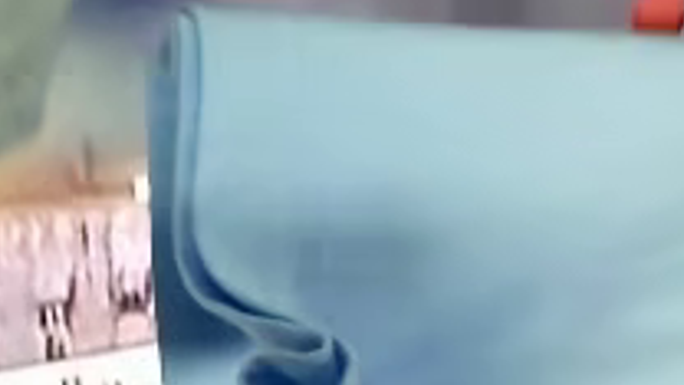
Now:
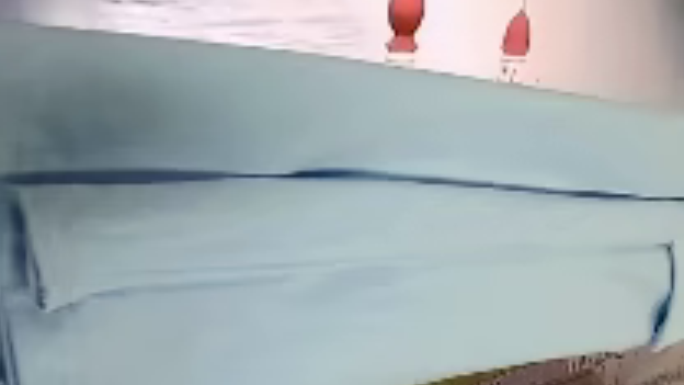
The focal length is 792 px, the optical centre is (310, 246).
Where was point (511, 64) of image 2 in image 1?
out of view
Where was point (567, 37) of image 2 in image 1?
out of view
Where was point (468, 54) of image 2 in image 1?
out of view
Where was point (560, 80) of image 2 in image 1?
out of view
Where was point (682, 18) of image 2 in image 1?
out of view
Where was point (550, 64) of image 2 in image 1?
out of view
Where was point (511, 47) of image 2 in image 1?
out of view
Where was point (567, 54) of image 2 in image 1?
out of view
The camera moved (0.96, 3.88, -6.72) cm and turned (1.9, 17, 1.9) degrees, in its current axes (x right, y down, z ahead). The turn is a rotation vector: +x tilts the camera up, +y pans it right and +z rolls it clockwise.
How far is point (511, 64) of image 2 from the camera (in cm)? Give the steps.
Match in image 1: out of view, so can't triangulate
Depth by eye: about 44.3 cm
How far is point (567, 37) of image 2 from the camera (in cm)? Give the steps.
Match in image 1: out of view, so can't triangulate
Depth by eye: about 46.6 cm
